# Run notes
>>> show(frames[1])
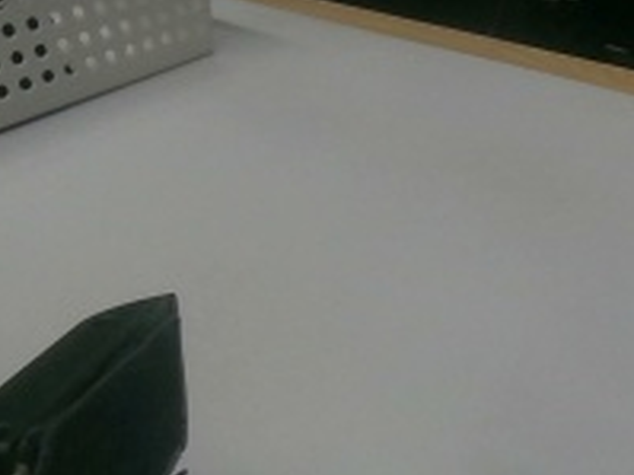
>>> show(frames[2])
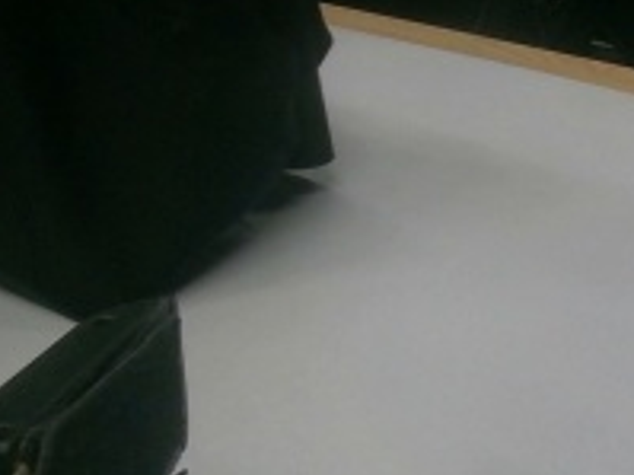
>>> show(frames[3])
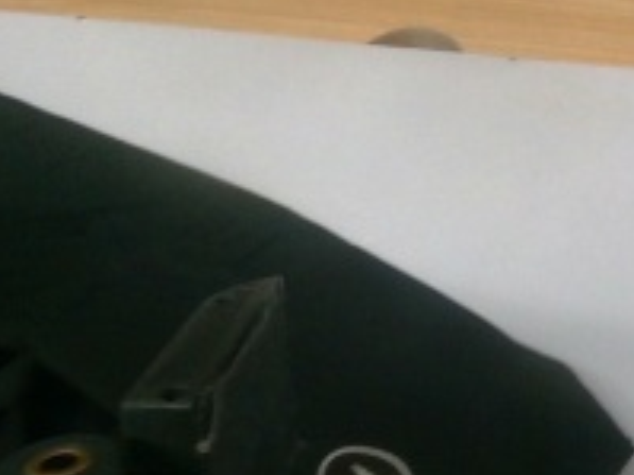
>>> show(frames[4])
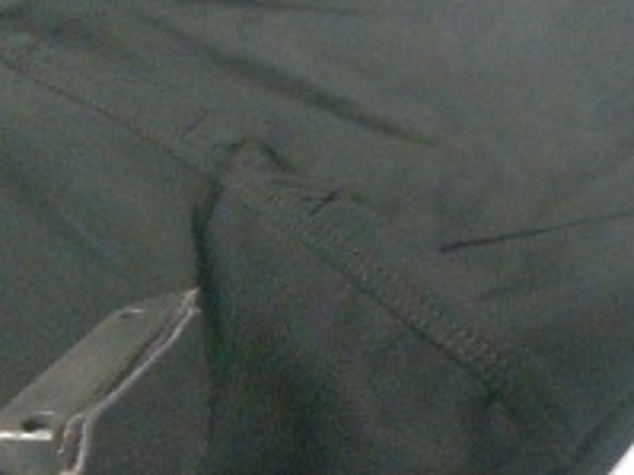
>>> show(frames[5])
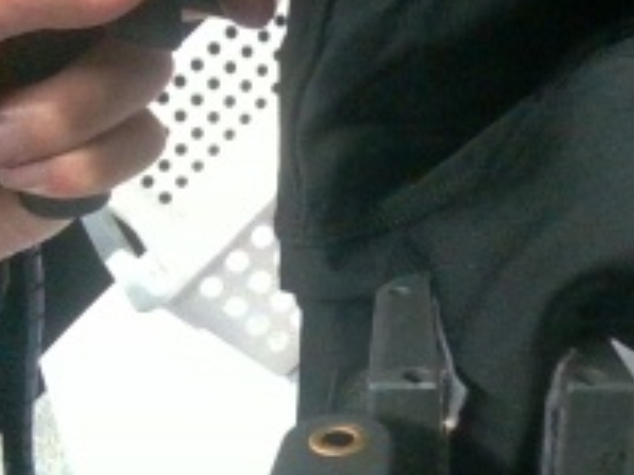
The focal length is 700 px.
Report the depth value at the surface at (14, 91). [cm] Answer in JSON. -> {"value_cm": 17}
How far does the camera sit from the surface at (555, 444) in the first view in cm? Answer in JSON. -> {"value_cm": 21}
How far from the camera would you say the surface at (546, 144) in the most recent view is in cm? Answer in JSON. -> {"value_cm": 10}
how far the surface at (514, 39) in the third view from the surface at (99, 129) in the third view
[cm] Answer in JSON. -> {"value_cm": 18}
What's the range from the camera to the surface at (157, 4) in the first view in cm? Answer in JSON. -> {"value_cm": 49}
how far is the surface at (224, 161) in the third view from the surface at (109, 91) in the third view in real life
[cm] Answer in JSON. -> {"value_cm": 7}
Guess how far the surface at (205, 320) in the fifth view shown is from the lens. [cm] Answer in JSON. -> {"value_cm": 30}
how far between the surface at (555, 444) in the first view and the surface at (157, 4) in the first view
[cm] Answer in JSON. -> {"value_cm": 40}
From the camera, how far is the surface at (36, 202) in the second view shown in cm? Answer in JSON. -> {"value_cm": 26}
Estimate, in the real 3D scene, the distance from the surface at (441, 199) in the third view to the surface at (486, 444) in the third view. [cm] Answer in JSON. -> {"value_cm": 9}
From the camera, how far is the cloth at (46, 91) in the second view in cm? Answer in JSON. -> {"value_cm": 25}
